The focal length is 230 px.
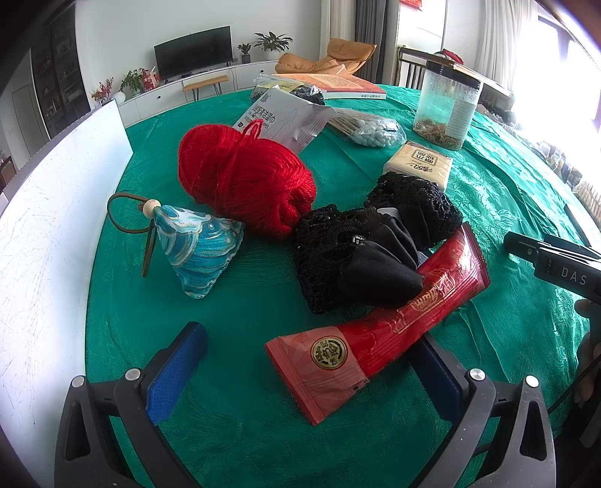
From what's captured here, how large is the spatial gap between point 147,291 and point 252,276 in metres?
0.07

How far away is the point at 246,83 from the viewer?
78.26 inches

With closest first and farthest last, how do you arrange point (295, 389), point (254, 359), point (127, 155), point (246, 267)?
point (295, 389), point (254, 359), point (246, 267), point (127, 155)

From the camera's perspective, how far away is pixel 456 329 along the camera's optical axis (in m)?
0.11

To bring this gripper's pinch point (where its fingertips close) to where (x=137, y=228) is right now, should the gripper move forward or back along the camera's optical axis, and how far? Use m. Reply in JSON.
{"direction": "forward", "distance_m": 0.030}

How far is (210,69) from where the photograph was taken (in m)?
1.79

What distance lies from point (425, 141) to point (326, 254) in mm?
271

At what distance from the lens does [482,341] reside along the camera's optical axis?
0.340 ft

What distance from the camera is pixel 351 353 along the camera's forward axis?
82mm

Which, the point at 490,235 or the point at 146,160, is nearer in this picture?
the point at 490,235

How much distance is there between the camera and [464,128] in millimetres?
223

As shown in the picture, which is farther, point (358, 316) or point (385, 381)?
point (358, 316)

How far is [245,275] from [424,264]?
10.0cm

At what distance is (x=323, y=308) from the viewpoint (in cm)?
10.7

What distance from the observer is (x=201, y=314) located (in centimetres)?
11.8

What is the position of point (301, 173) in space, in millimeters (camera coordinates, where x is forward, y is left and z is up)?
(125, 2, 48)

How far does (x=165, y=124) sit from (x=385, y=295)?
45.7cm

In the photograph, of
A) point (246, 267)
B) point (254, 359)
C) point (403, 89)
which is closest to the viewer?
point (254, 359)

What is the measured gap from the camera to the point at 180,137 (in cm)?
26.9

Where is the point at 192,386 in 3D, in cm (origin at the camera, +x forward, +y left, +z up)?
(9.4, 5.6, -6.5)

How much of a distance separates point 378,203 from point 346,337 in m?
0.08

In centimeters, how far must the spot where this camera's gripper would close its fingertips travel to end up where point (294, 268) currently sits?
3.0

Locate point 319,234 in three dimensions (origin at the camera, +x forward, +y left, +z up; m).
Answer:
(0.115, -0.008, 0.012)

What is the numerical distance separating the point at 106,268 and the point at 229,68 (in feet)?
8.92

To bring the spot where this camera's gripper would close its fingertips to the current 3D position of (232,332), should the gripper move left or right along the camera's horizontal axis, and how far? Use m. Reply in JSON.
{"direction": "left", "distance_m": 0.037}

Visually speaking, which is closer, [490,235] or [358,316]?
[358,316]

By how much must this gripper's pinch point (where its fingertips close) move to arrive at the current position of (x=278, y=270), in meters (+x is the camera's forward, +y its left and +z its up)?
(0.005, 0.014, 0.027)
